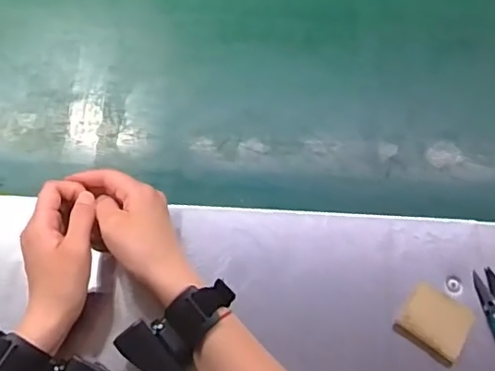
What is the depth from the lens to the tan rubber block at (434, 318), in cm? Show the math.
Edges: (403, 304), (466, 342)
Physical span across the line of sight ~ 6.5 cm
Apparent span = sqrt((466 - 403)**2 + (342 - 304)**2) = 74 px
Focal length ~ 530 px
Depth = focal length * physical span / apparent span = 530 * 6.5 / 74 = 46.6 cm
